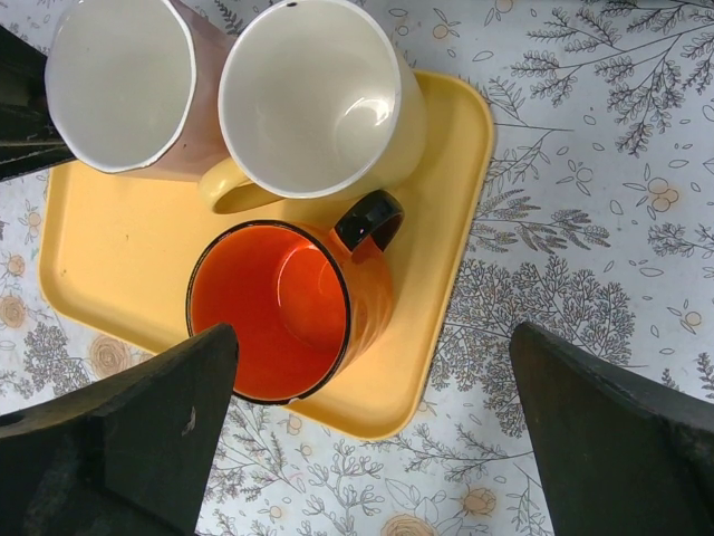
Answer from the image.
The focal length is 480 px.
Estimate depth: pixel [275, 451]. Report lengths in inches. 13.2 inches or so.
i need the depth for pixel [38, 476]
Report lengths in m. Estimated at 0.064 metres.
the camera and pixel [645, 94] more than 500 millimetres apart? no
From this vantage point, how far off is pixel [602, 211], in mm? About 255 millimetres.
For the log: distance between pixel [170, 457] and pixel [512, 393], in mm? I'd say 222 millimetres.
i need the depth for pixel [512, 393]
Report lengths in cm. Close to 27.8 centimetres.
